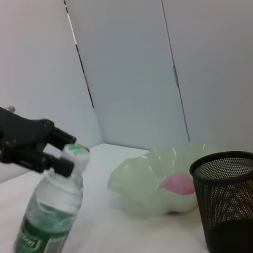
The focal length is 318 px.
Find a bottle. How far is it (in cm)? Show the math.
Pixel: (49, 216)
Endpoints: (32, 193), (78, 211)
Size in the image = √((78 − 32)² + (211 − 193)²) = 49 px
Real size ≈ 5.9 cm
Depth = focal length × real size / size in the image = 318 × 5.9 / 49 = 38.3 cm
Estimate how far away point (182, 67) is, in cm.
65.7
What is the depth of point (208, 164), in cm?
40.4
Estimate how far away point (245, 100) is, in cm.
57.0
